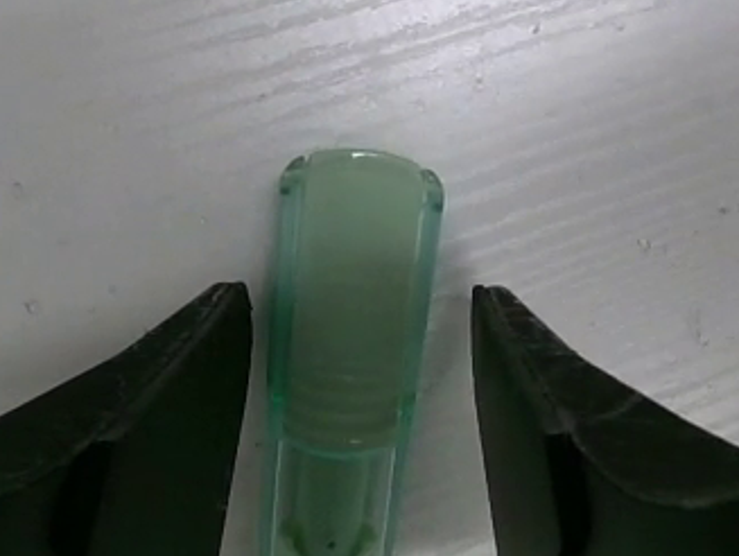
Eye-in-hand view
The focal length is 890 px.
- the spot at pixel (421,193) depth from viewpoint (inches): 6
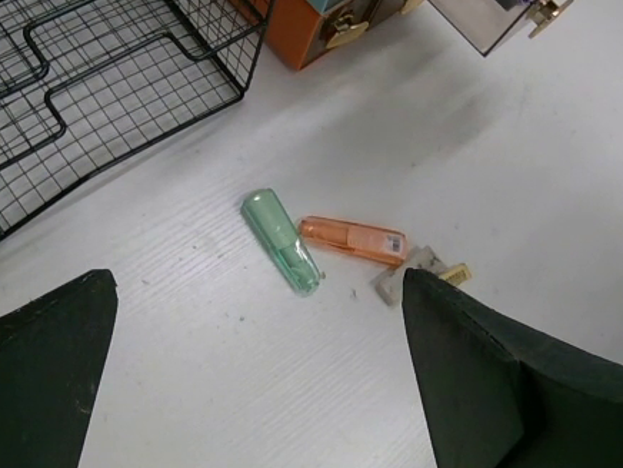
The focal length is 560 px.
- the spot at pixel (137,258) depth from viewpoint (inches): 16
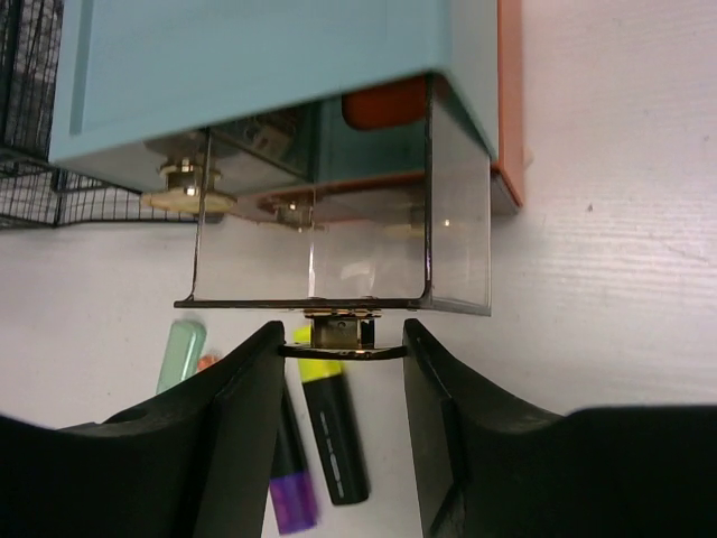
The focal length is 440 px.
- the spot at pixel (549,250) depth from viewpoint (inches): 9
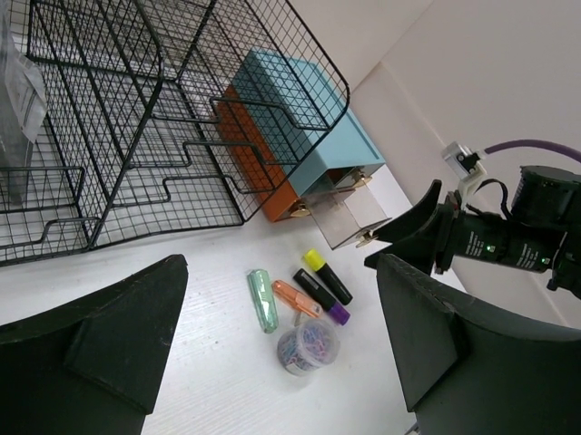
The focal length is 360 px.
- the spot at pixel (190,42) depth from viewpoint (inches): 23
